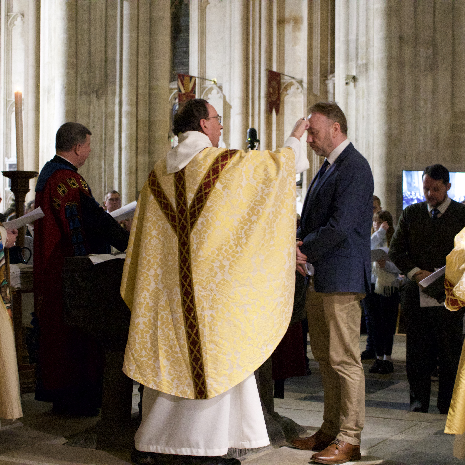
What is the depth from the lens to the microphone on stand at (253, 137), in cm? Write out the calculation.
Edge pixels: (248, 128), (255, 149)
True size across the line of sight ≈ 22.7 cm
Size in pixels = √((255 - 248)² + (149 - 128)²) = 22 px
Focal length ≈ 750 px
Distance = focal length × true size / size in pixels = 750 × 22.7 / 22 = 773.9 cm
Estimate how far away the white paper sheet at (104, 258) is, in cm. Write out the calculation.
Edge pixels: (87, 256), (126, 255)
True size across the line of sight ≈ 19.5 cm
Size in pixels = √((126 - 87)² + (256 - 255)²) = 39 px
Distance = focal length × true size / size in pixels = 750 × 19.5 / 39 = 375.0 cm
